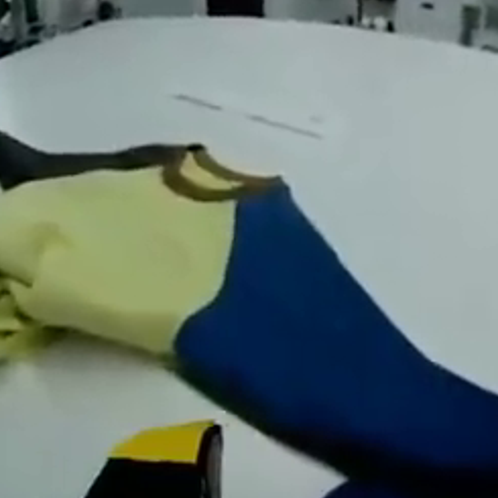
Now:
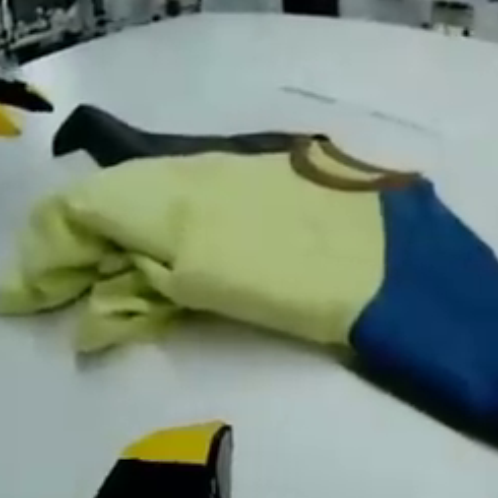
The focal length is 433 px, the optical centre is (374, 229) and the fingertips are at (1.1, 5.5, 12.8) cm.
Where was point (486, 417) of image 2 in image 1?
[298, 423]
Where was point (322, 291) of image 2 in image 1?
[160, 303]
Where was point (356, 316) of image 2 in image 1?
[181, 326]
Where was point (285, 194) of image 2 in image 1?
[151, 207]
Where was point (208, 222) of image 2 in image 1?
[78, 241]
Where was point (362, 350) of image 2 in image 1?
[187, 359]
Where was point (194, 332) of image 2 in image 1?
[60, 348]
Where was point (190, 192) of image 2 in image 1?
[62, 213]
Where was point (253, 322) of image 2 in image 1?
[102, 336]
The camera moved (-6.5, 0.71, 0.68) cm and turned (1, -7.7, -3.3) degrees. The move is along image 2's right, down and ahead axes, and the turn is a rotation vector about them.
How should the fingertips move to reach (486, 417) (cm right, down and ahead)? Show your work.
Same point in image 1: (298, 423)
Lens distortion: too large to triangulate
Depth by eye ≈ 17.0 cm
Right of the camera ≈ 4.8 cm
Down from the camera ≈ 8.1 cm
Offset = (right, down, depth) - fingertips = (4.8, 8.1, 17.0) - (1.1, 5.5, 12.8) = (3.7, 2.6, 4.2) cm
Between the fingers? no
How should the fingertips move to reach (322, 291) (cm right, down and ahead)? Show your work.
Same point in image 1: (160, 303)
Lens distortion: too large to triangulate
Depth by eye ≈ 21.4 cm
Right of the camera = (x - centre x) · depth / focal length = (322 - 374) · 21.4 / 433 = -2.6 cm
Down from the camera = (y - centre y) · depth / focal length = (291 - 229) · 21.4 / 433 = 3.1 cm
Offset = (right, down, depth) - fingertips = (-2.6, 3.1, 21.4) - (1.1, 5.5, 12.8) = (-3.7, -2.4, 8.6) cm
Between the fingers? no
